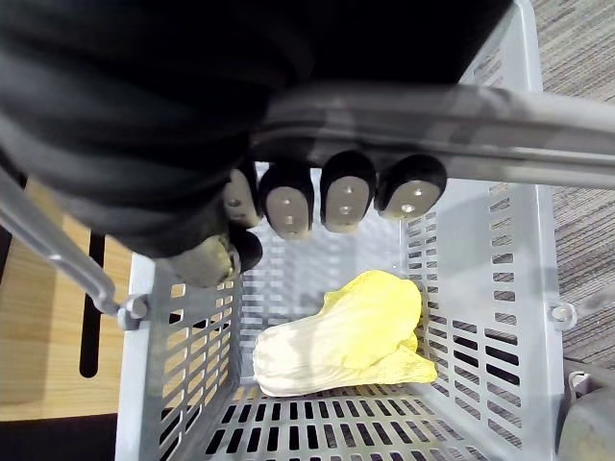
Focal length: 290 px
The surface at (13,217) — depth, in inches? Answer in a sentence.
The surface at (13,217) has a depth from the camera of 3.1in.
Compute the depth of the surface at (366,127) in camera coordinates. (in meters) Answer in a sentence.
The depth of the surface at (366,127) is 0.075m.
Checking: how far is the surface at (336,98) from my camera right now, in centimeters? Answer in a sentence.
Looking through the camera, the surface at (336,98) is about 6.8cm away.
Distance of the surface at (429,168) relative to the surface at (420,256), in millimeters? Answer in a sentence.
The actual distance between the surface at (420,256) and the surface at (429,168) is close to 260mm.
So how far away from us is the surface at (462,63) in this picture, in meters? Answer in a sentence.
Along the camera's viewing axis, the surface at (462,63) is 0.062m out.
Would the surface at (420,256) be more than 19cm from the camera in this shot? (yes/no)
yes
